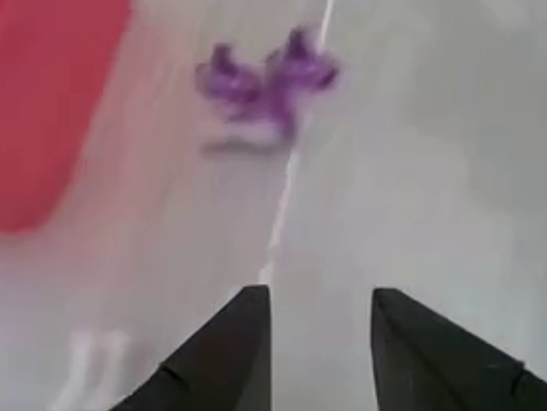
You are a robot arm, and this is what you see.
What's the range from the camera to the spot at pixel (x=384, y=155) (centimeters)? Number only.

20.1

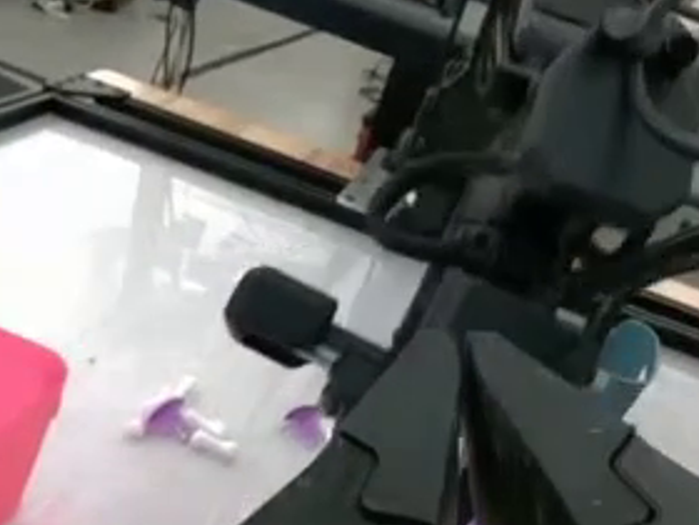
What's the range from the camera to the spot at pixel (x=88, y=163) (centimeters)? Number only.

67.7

